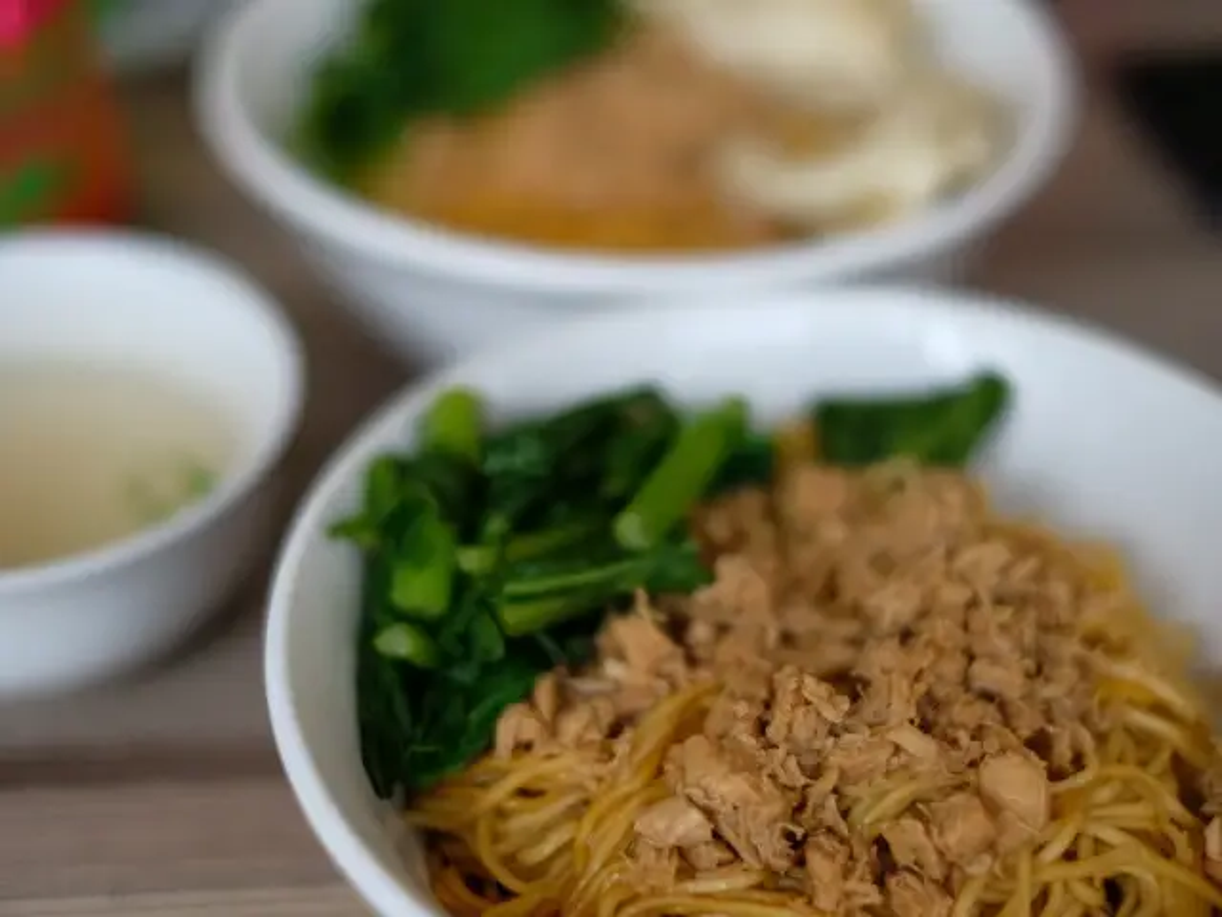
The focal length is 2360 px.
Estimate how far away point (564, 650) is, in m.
0.438
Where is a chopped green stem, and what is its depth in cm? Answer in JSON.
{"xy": [682, 476], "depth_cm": 45.6}
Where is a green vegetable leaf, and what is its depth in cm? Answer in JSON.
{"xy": [913, 425], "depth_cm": 48.4}
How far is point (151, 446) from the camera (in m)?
0.499
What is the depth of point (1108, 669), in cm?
42.7
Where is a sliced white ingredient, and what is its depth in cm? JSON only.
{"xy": [873, 159], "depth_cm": 53.8}
